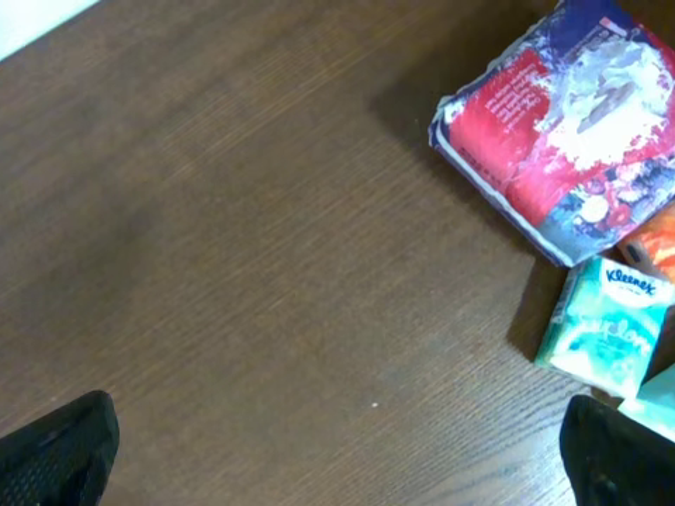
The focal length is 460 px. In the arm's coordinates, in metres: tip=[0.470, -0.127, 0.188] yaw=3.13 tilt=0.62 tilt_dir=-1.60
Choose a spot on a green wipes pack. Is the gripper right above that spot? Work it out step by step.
Green wipes pack: pixel (601, 336)
Going straight down, the gripper lands at: (332, 367)
Error right in the image ≈ 0.156 m
Error up in the image ≈ 0.020 m
Image right, in the arm's axes = (cos(yaw), sin(yaw)) = (cos(3.13), sin(3.13)) = (-1.000, 0.012)
Image up, in the arm's axes = (-sin(yaw), cos(yaw)) = (-0.012, -1.000)
Move = error right × image right + error up × image up = 0.156 × (-1.000, 0.012) + 0.020 × (-0.012, -1.000) = (-0.156, -0.018) m
Target = tip + move = (0.470, -0.127) + (-0.156, -0.018) = (0.314, -0.145) m
Distance to move = √((-0.156)² + (-0.018)²) = 0.157 m
Lined up (within 0.02 m)? 0.157 ≥ 0.02, so no
